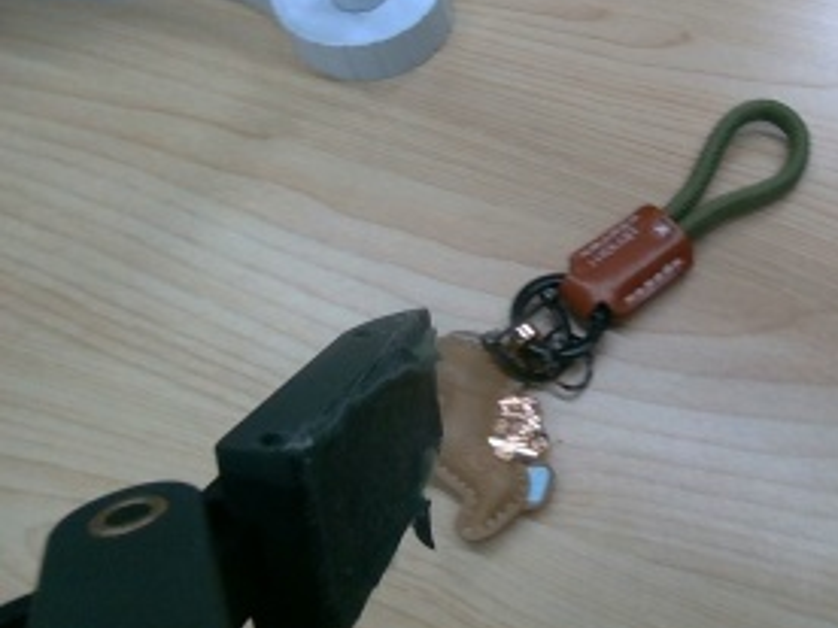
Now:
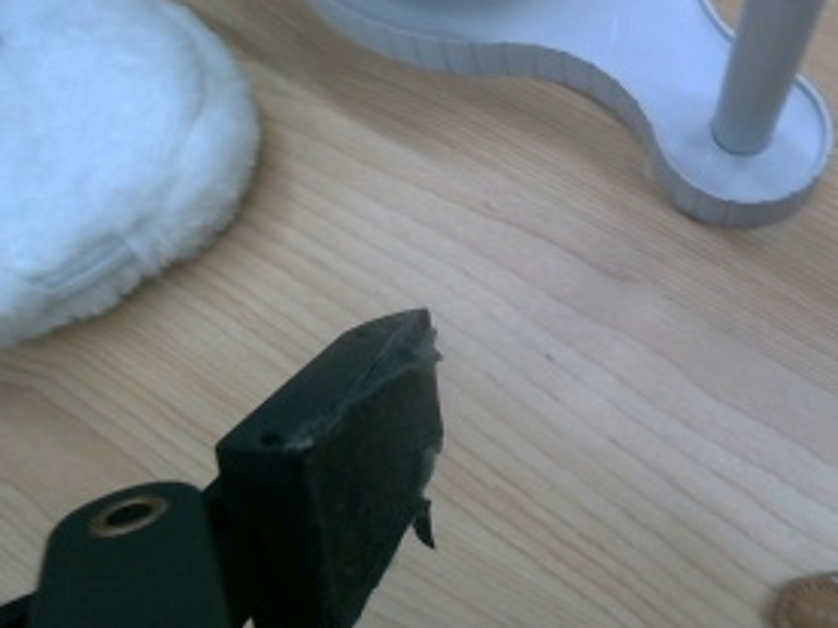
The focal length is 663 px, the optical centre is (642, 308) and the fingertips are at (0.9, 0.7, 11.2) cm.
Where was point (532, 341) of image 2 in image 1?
[171, 199]
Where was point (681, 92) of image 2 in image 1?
out of view
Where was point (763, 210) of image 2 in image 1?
[381, 51]
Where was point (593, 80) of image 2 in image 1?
out of view
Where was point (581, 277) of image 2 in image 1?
[221, 141]
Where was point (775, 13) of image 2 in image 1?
out of view
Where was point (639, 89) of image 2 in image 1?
out of view
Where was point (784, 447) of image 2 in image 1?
[416, 243]
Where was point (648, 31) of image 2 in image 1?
out of view
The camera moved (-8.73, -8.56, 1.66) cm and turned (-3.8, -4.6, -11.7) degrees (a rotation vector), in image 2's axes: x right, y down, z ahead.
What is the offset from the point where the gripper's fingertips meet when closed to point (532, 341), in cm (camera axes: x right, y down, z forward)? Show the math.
Same point in image 1: (171, 199)
Lens distortion: small
Without the rotation = (171, 199) rotated by (3.8, 4.6, 11.7) degrees = (274, 75)
Disparity in y = 75 - 341 = -266 px
Pixels from centre = 75 - 308 = -233 px
Depth = (focal length * move down - pixels from centre * move ahead) / disparity = (663 * (-8.56) - (-233) * 1.66) / (-266) = (-5675.28 - (-386.78)) / (-266) = -5288.5 / (-266) = 19.9 cm
Right of the camera = (x - centre x) * depth / focal length = (532 - 642) * 19.9 / 663 = -3.3 cm
Down from the camera = (y - centre y) * depth / focal length = (341 - 308) * 19.9 / 663 = 1.0 cm
From the fingertips = (right, down, depth) - fingertips = (-3.3, 1.0, 19.9) - (0.9, 0.7, 11.2) = (-4.2, 0.3, 8.7) cm
Between the fingers? no
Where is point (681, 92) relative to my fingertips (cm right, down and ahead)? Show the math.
Same point in image 1: out of view, so can't triangulate
Estimated depth ~ 21.8 cm
Right of the camera = (x - centre x) * depth / focal length = (681 - 642) * 21.8 / 663 = 1.3 cm
Down from the camera = (y - centre y) * depth / focal length = (92 - 308) * 21.8 / 663 = -7.1 cm
From the fingertips = (right, down, depth) - fingertips = (1.3, -7.1, 21.8) - (0.9, 0.7, 11.2) = (0.4, -7.8, 10.6) cm
Between the fingers? no
